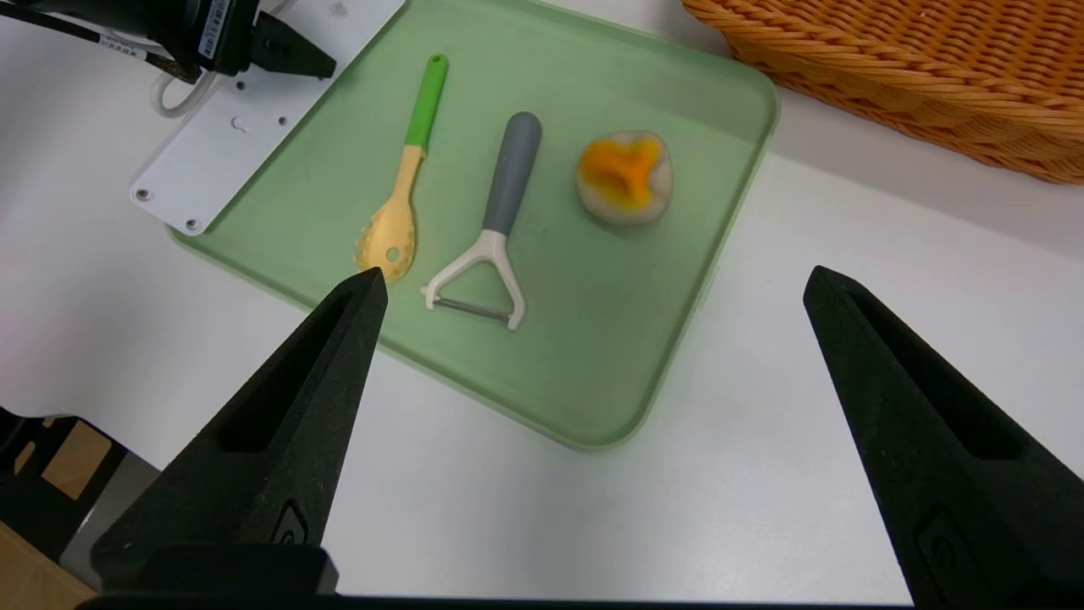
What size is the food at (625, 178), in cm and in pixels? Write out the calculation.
Physical span ≈ 5.8 cm
Endpoints: (575, 178), (672, 178)
Span in the image = 672 - 575 = 97 px
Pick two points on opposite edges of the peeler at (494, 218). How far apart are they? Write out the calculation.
Physical span ≈ 13.6 cm
Endpoints: (471, 312), (521, 112)
Span in the image = √((521 - 471)² + (312 - 112)²) = 206 px
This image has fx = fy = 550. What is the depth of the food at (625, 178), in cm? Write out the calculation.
Distance = focal length × physical span / span in the image = 550 × 5.8 / 97 = 32.9 cm
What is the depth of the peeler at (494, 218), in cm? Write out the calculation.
Distance = focal length × physical span / span in the image = 550 × 13.6 / 206 = 36.3 cm
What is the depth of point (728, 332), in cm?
33.1
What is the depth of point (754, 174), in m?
0.348
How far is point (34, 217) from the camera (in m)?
0.439
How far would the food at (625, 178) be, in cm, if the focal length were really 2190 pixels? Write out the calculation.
Distance = focal length × physical span / span in the image = 2190 × 5.8 / 97 = 130.9 cm
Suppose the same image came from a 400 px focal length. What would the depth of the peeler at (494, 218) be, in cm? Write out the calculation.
Distance = focal length × physical span / span in the image = 400 × 13.6 / 206 = 26.4 cm
